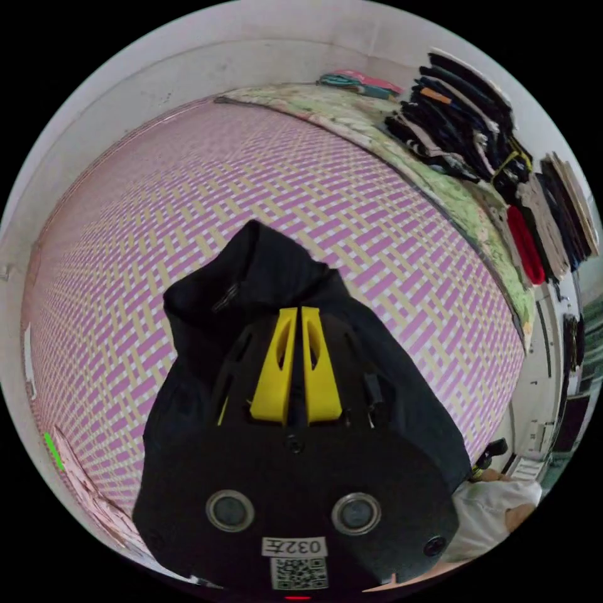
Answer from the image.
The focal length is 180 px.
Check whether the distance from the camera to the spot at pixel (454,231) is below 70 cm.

yes

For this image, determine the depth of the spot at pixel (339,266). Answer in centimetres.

Looks like 24.1 cm.

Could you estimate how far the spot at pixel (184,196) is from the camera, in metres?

I'd say 0.276 m.

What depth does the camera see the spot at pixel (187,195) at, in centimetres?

Estimated at 27.7 cm.

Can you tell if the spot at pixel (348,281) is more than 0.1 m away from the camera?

yes

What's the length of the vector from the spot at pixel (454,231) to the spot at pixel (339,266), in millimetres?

330 mm

